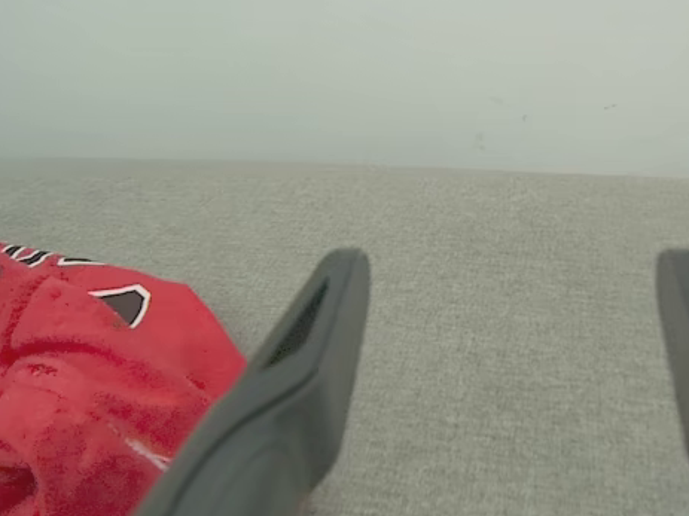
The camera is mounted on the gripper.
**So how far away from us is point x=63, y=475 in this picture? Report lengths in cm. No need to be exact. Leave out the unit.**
21

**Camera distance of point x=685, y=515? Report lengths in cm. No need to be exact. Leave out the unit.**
22

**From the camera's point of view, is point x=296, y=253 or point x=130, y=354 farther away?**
point x=296, y=253

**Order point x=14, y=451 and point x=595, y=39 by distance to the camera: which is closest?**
point x=14, y=451

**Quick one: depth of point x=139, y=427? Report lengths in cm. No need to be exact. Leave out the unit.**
22

